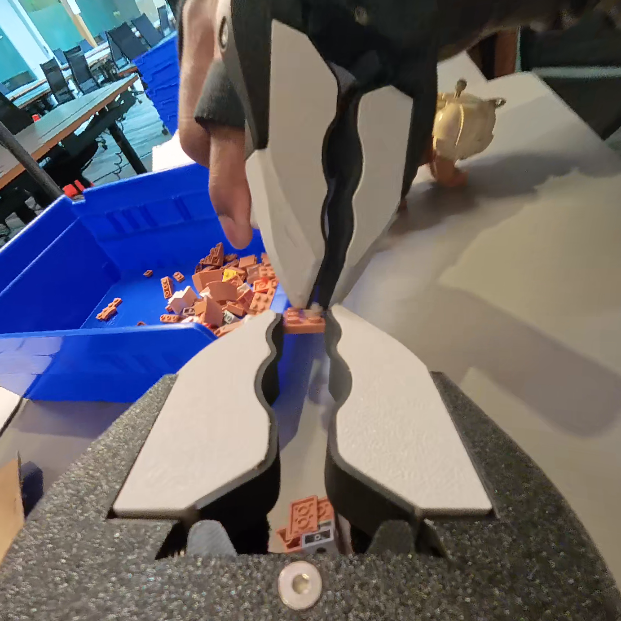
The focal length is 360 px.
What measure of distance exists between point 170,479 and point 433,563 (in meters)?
0.047

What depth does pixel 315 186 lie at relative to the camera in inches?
5.19

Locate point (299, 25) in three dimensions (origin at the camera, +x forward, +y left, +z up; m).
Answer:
(0.129, 0.004, 0.094)

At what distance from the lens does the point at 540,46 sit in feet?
4.484

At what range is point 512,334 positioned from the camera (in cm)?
23.7

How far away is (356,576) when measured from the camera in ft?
0.157

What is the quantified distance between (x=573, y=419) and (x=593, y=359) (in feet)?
0.140

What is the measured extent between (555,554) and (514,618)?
16mm

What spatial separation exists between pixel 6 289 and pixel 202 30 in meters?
0.317

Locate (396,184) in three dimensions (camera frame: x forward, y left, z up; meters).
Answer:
(0.151, -0.034, 0.050)

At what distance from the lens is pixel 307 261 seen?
0.435 feet

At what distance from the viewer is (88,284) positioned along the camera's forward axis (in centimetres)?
41.5

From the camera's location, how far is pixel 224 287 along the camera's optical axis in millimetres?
332

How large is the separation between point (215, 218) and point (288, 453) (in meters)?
0.257

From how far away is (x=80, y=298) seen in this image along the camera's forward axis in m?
0.402

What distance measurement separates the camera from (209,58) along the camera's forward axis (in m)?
0.156

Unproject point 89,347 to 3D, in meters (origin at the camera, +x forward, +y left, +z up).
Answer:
(0.214, 0.134, -0.023)
